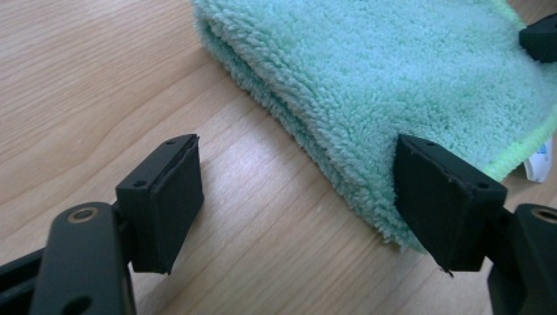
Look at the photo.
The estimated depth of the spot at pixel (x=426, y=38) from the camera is 0.107 m.
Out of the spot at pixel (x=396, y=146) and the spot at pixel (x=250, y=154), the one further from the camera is the spot at pixel (x=250, y=154).
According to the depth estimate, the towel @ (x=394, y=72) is 0.104 m from the camera.
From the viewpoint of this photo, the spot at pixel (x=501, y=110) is 0.100 m away.
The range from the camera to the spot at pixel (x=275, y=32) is 0.094 m.
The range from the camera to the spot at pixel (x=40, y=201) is 0.098 m.
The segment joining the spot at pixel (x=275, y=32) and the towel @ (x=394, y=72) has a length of 0.046 m.
